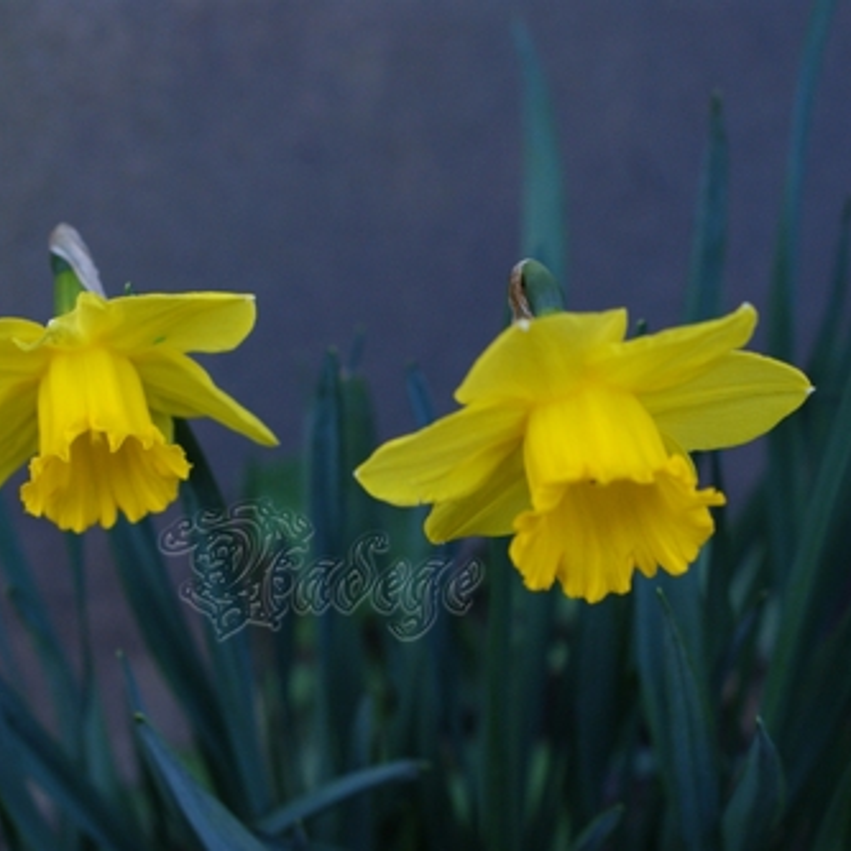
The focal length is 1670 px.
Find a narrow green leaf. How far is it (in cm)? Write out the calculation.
Position in the image: (333, 548)
Endpoints: (328, 353), (338, 773)
Apparent span = √((338 − 328)² + (773 − 353)²) = 420 px
Real span ≈ 7.7 cm
Distance from the camera = focal length × real span / apparent span = 1670 × 7.7 / 420 = 30.6 cm
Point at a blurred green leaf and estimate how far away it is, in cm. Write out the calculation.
Position in the image: (226, 655)
Endpoints: (185, 420), (256, 813)
Apparent span = √((256 − 185)² + (813 − 420)²) = 399 px
Real span ≈ 6.8 cm
Distance from the camera = focal length × real span / apparent span = 1670 × 6.8 / 399 = 28.5 cm
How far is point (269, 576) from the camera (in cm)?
31.2
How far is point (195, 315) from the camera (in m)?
0.240
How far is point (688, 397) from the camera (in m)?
0.239
